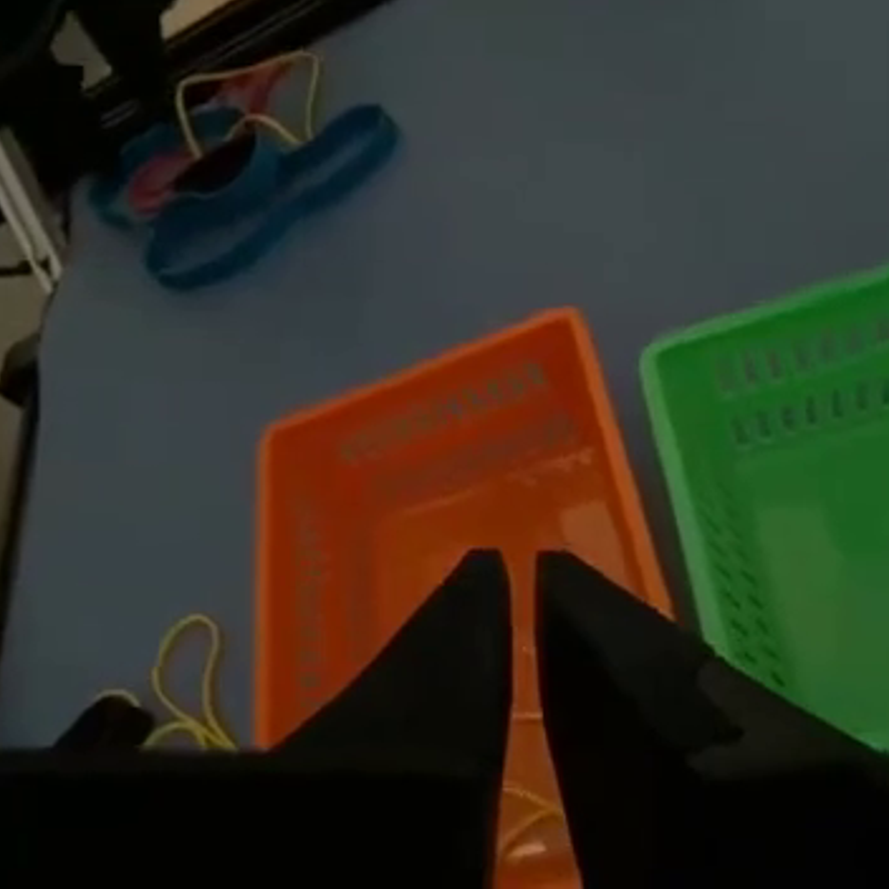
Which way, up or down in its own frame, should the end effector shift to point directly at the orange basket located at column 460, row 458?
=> down
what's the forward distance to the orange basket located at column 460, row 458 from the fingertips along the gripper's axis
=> 6.6in
